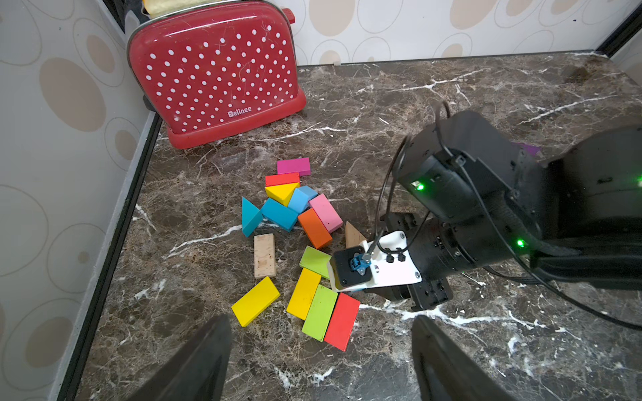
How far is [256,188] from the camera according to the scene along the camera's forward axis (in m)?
0.405

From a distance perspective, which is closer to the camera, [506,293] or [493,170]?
[493,170]

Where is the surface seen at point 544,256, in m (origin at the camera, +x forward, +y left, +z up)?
(0.146, -0.148, -0.034)

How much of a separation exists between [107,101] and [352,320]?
0.584 m

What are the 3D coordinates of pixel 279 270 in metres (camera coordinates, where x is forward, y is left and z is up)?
(0.340, 0.058, -0.100)

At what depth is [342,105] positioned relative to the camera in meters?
0.502

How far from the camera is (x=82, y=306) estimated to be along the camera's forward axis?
0.359 meters

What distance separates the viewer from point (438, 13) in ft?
1.761

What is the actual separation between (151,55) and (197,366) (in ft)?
1.268

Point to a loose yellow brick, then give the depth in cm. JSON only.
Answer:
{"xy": [254, 305], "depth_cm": 30.4}

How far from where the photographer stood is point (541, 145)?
44.8 cm

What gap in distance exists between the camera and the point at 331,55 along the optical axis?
1.940 feet

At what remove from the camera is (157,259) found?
0.349 m

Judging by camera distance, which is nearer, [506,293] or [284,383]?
[284,383]

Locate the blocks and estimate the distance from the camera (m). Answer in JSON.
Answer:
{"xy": [280, 213], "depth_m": 0.365}

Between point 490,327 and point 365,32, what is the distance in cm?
62.0

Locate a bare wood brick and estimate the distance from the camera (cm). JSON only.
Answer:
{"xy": [264, 254], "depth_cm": 33.6}

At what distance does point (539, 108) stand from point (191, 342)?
28.40 inches

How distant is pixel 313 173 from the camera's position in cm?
41.8

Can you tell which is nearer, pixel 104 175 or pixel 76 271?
pixel 76 271
